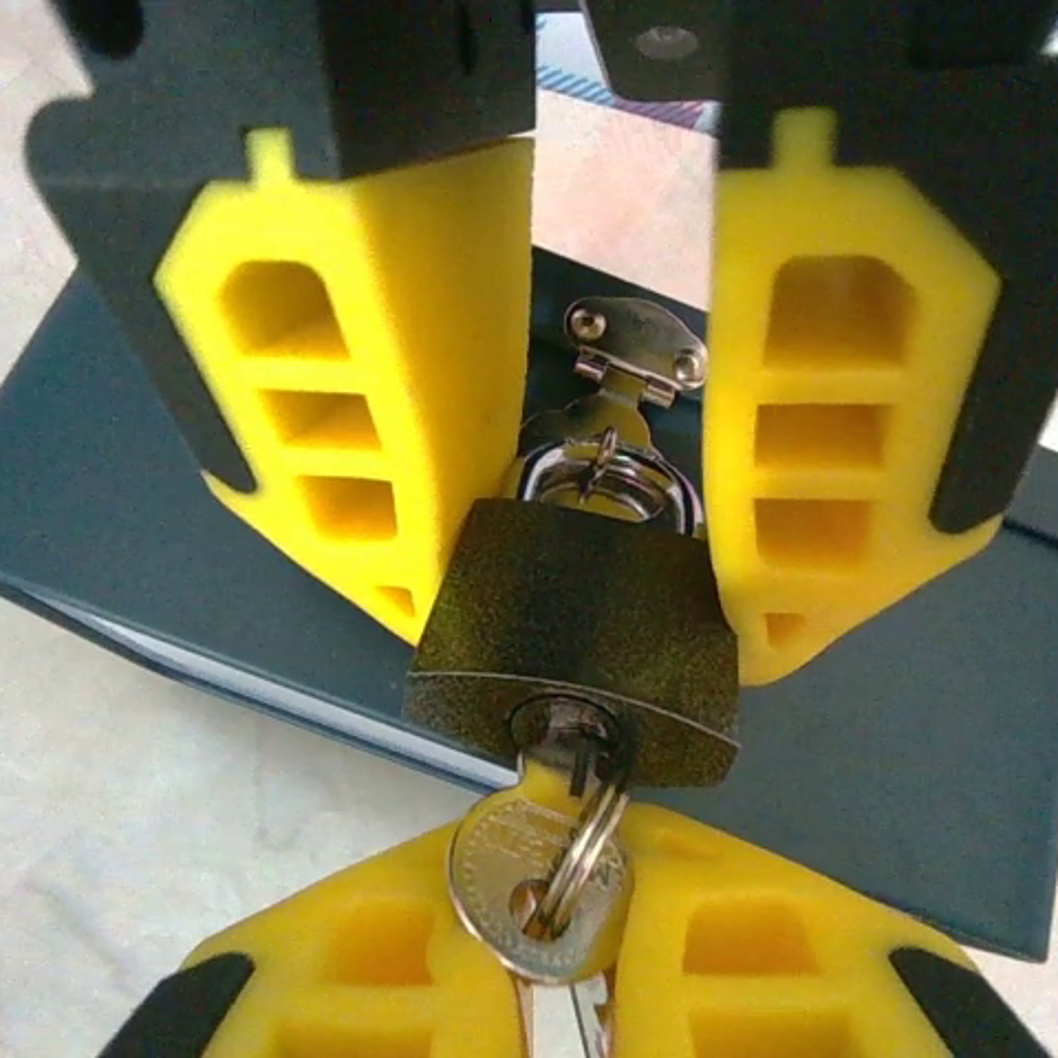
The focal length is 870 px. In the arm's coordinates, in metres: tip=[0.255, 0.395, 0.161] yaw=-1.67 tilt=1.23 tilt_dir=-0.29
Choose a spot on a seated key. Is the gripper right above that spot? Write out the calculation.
Seated key: at (536, 882)
Going straight down, the gripper lands at: (565, 858)
Offset right in the image ≈ -0.009 m
Offset up in the image ≈ -0.008 m
Image right, in the arm's axes = (cos(yaw), sin(yaw)) = (cos(-1.67), sin(-1.67)) = (-0.099, -0.995)
Image up, in the arm's axes = (-sin(yaw), cos(yaw)) = (0.995, -0.099)
Move = offset right × image right + offset up × image up = -0.009 × (-0.099, -0.995) + (-0.008) × (0.995, -0.099) = (-0.007, 0.010) m
Target = tip + move = (0.255, 0.395) + (-0.007, 0.010) = (0.248, 0.405) m
Distance to move = √((-0.007)² + 0.010²) = 0.012 m
Lined up (within 0.02 m)? 0.012 < 0.02, so yes
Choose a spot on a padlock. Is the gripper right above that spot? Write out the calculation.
Padlock: at (574, 640)
Going straight down, the gripper lands at: (565, 858)
Offset right in the image ≈ -0.008 m
Offset up in the image ≈ 0.014 m
Image right, in the arm's axes = (cos(yaw), sin(yaw)) = (cos(-1.67), sin(-1.67)) = (-0.099, -0.995)
Image up, in the arm's axes = (-sin(yaw), cos(yaw)) = (0.995, -0.099)
Move = offset right × image right + offset up × image up = -0.008 × (-0.099, -0.995) + 0.014 × (0.995, -0.099) = (0.015, 0.007) m
Target = tip + move = (0.255, 0.395) + (0.015, 0.007) = (0.270, 0.402) m
Distance to move = √(0.015² + 0.007²) = 0.017 m
Lined up (within 0.02 m)? 0.017 < 0.02, so yes
